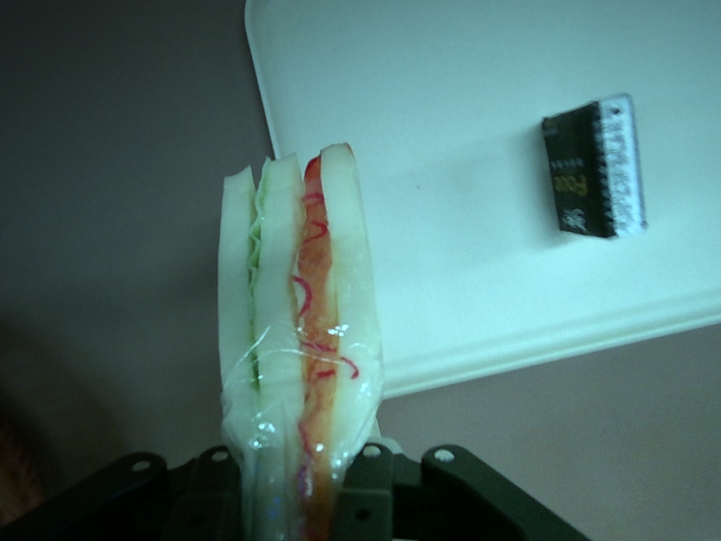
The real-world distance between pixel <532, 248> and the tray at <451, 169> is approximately 8 centimeters.
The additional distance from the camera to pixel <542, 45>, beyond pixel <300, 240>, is 13 centimeters.
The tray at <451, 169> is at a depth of 28 centimeters.
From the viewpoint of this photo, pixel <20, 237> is 27 centimeters away.
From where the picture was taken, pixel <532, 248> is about 29 centimeters away.
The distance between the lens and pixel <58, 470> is 30 centimeters.
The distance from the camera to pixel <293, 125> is 26 centimeters.
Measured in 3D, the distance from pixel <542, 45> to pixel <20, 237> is 34 centimeters.
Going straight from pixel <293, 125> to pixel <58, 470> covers 28 centimeters.
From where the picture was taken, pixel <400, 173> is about 27 centimeters away.
